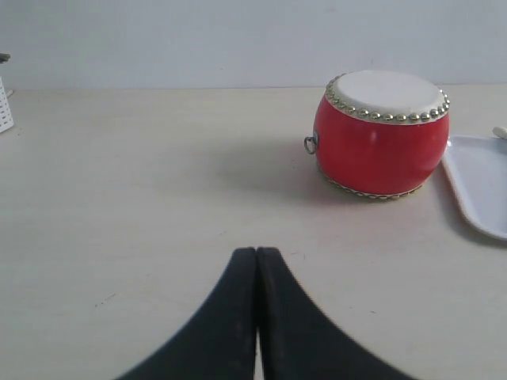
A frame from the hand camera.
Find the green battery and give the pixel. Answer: I can't tell, because I don't see any green battery.
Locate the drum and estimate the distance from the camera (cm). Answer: (x=381, y=146), 37 cm
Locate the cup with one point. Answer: The camera can't see the cup from here.
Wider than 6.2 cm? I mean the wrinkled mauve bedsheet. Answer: I can't find the wrinkled mauve bedsheet in this picture.
